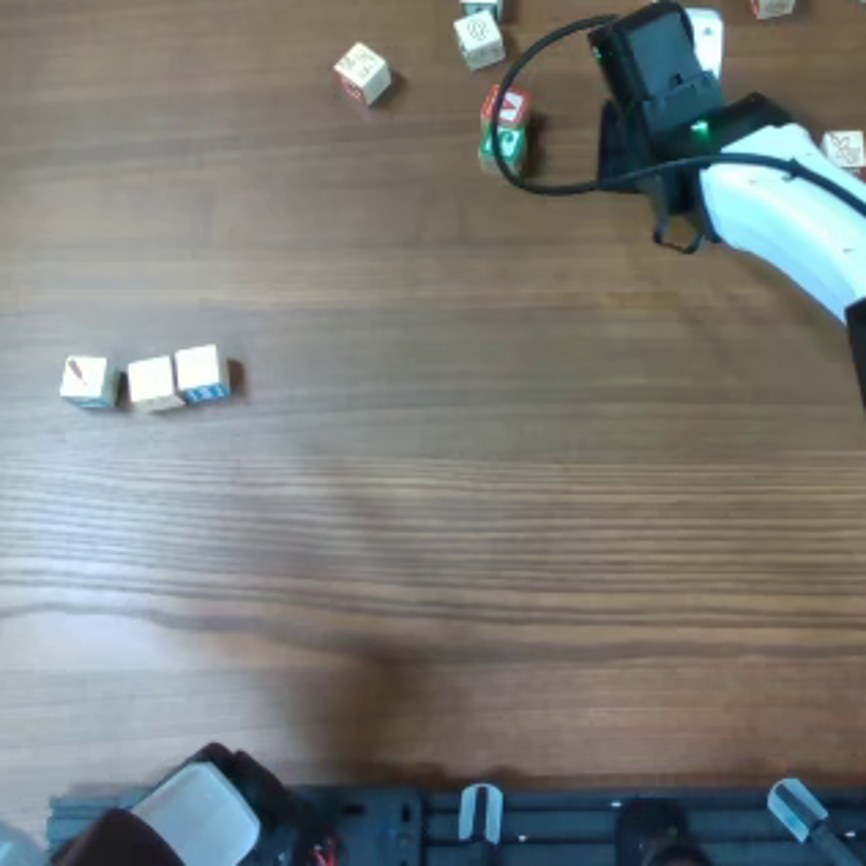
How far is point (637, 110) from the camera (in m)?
0.784
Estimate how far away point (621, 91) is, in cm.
78.5
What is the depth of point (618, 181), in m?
0.895
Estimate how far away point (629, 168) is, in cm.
89.3
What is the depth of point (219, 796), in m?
0.666
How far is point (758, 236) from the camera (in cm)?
68.0
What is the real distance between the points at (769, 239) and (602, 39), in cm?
19.3
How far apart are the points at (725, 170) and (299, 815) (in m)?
0.446
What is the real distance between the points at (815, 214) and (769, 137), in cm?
8.5
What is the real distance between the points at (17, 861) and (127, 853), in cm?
5.5
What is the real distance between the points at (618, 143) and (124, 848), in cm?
58.6
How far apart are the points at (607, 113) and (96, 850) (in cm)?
60.4
